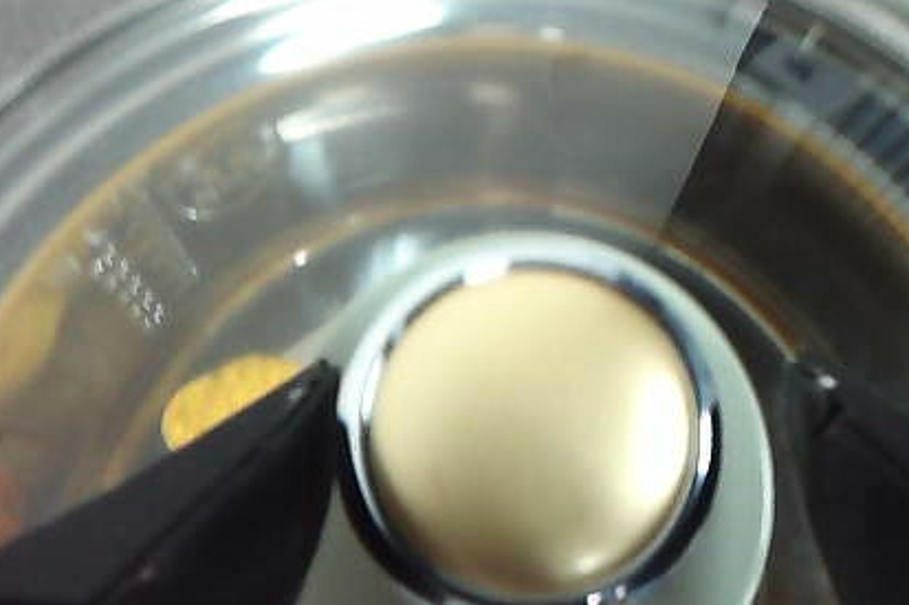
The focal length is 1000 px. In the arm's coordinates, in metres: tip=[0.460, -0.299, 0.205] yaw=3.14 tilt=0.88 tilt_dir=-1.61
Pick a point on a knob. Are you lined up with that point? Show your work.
Knob: at (531, 430)
Spot straight below the gripper: (563, 390)
Error right in the image ≈ -0.005 m
Error up in the image ≈ -0.008 m
Image right, in the arm's axes = (cos(yaw), sin(yaw)) = (cos(3.14), sin(3.14)) = (-1.000, 0.002)
Image up, in the arm's axes = (-sin(yaw), cos(yaw)) = (-0.002, -1.000)
Move = error right * image right + error up * image up = -0.005 * (-1.000, 0.002) + (-0.008) * (-0.002, -1.000) = (0.005, 0.008) m
Goal = tip + move = (0.460, -0.299) + (0.005, 0.008) = (0.465, -0.291) m
Distance to move = sqrt(0.005^2 + 0.008^2) = 0.009 m
Lined up (within 0.02 m)? 0.009 < 0.02, so yes
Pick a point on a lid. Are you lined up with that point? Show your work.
Lid: at (507, 80)
Spot straight below the gripper: (563, 390)
Error right in the image ≈ -0.011 m
Error up in the image ≈ 0.093 m
Image right, in the arm's axes = (cos(yaw), sin(yaw)) = (cos(3.14), sin(3.14)) = (-1.000, 0.002)
Image up, in the arm's axes = (-sin(yaw), cos(yaw)) = (-0.002, -1.000)
Move = error right * image right + error up * image up = -0.011 * (-1.000, 0.002) + 0.093 * (-0.002, -1.000) = (0.011, -0.093) m
Goal = tip + move = (0.460, -0.299) + (0.011, -0.093) = (0.471, -0.392) m
Distance to move = sqrt(0.011^2 + (-0.093)^2) = 0.094 m
Lined up (within 0.02 m)? 0.094 >= 0.02, so no
